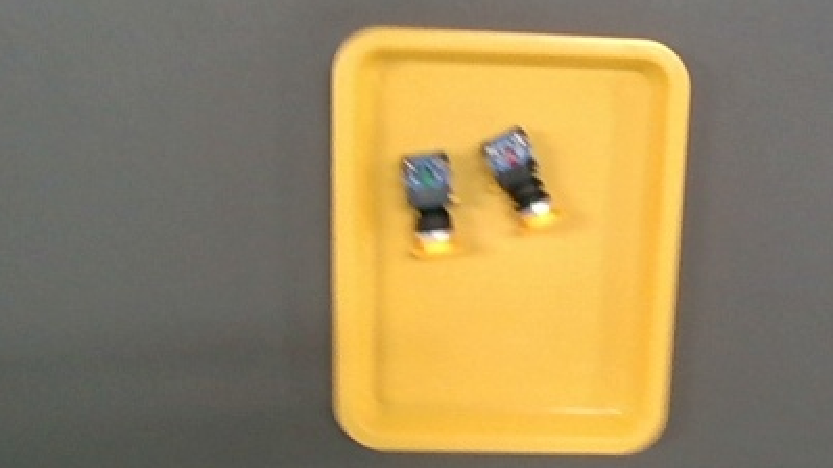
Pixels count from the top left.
For this image, determine the depth of the yellow tray at column 527, row 341. (Unit: inches) Number only.
Answer: 26.5
Could a parallel gripper set to 20 inches close around the yellow tray at column 527, row 341? Reply YES or NO.
Answer: YES
